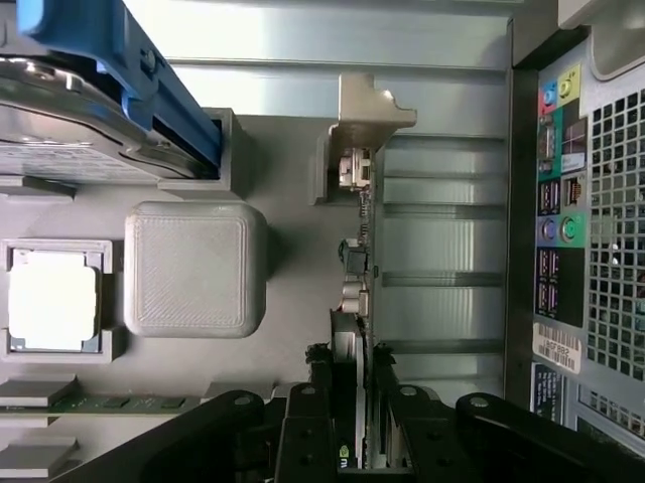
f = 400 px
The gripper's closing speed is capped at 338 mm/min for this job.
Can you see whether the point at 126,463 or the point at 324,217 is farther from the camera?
point at 324,217
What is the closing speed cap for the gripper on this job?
338 mm/min
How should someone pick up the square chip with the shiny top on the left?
By its edges, without touching the contacts.
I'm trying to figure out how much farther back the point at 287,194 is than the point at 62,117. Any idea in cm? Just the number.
12.9
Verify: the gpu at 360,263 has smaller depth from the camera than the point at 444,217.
Yes.
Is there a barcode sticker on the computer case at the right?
Yes, there is a white barcode sticker on it.
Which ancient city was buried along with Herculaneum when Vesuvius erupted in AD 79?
Pompeii was buried in that eruption.
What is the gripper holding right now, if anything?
It is holding a computer expansion card with a metal bracket, seen edge-on.
